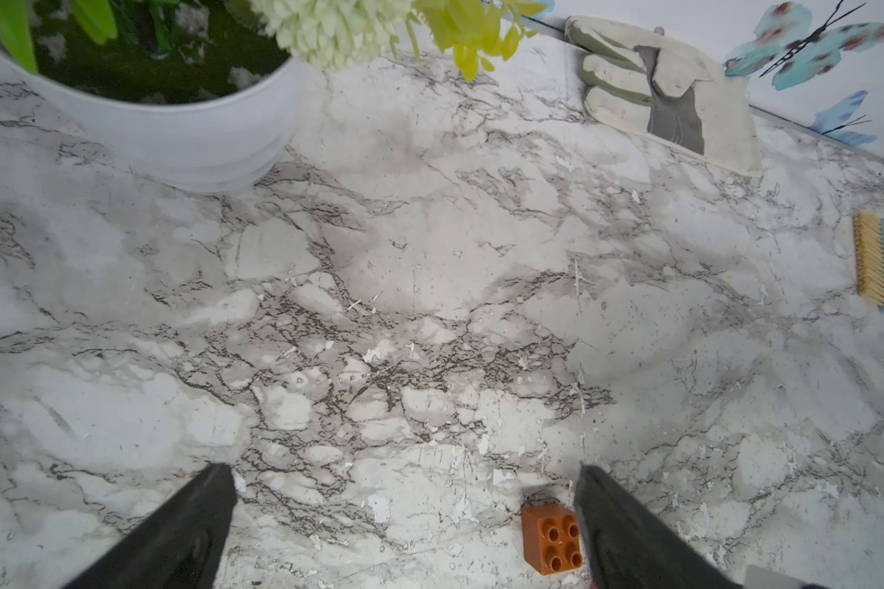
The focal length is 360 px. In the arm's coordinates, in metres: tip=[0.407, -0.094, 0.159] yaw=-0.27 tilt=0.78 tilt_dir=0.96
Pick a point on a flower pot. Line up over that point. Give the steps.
Flower pot: at (209, 146)
Going straight down, the gripper lands at: (329, 420)
Offset right in the image ≈ -0.067 m
Offset up in the image ≈ 0.116 m
Image right, in the arm's axes = (cos(yaw), sin(yaw)) = (cos(-0.27), sin(-0.27)) = (0.964, -0.267)
Image up, in the arm's axes = (-sin(yaw), cos(yaw)) = (0.267, 0.964)
Move = offset right × image right + offset up × image up = -0.067 × (0.964, -0.267) + 0.116 × (0.267, 0.964) = (-0.034, 0.130) m
Target = tip + move = (0.407, -0.094) + (-0.034, 0.130) = (0.373, 0.036) m
Length of the move = √((-0.034)² + 0.130²) = 0.134 m
Lined up already (within 0.02 m)? 0.134 ≥ 0.02, so no
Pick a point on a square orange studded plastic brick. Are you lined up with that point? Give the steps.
Square orange studded plastic brick: at (550, 528)
Going straight down, the gripper lands at: (329, 420)
Offset right in the image ≈ 0.145 m
Offset up in the image ≈ -0.067 m
Image right, in the arm's axes = (cos(yaw), sin(yaw)) = (cos(-0.27), sin(-0.27)) = (0.964, -0.267)
Image up, in the arm's axes = (-sin(yaw), cos(yaw)) = (0.267, 0.964)
Move = offset right × image right + offset up × image up = 0.145 × (0.964, -0.267) + (-0.067) × (0.267, 0.964) = (0.122, -0.103) m
Target = tip + move = (0.407, -0.094) + (0.122, -0.103) = (0.529, -0.197) m
Length of the move = √(0.122² + (-0.103)²) = 0.160 m
Lined up (within 0.02 m)? 0.160 ≥ 0.02, so no
